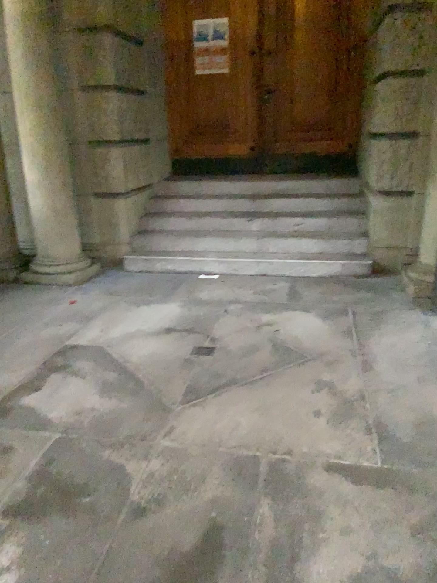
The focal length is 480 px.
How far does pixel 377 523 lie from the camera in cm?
175

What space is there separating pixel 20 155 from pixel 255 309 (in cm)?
253

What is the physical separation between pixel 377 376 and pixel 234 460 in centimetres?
112

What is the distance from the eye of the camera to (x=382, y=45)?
14.3ft

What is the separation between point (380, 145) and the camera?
14.5 ft

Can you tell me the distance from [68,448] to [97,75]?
12.1 feet

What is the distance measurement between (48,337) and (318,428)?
2.10m

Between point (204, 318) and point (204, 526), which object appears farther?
point (204, 318)

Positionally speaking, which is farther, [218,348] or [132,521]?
[218,348]

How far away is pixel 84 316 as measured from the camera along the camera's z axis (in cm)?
384

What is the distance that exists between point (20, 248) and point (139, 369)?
2.58m

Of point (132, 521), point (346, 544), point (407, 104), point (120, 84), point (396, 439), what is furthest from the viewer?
point (120, 84)

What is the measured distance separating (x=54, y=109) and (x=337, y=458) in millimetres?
3975

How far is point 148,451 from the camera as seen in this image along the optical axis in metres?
2.19

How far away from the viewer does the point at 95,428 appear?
238 cm

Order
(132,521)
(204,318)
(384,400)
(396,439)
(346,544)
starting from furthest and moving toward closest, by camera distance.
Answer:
(204,318) → (384,400) → (396,439) → (132,521) → (346,544)

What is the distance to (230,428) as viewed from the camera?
2348mm

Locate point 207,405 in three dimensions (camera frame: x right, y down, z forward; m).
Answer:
(-0.06, 0.63, 2.55)

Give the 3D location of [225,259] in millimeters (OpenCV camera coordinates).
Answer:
(79, -258, 4902)

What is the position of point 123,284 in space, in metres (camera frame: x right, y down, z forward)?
(-0.89, 0.00, 4.55)

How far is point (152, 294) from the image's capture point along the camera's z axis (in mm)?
4297

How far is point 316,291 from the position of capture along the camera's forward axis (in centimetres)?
425

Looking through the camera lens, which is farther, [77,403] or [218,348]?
[218,348]
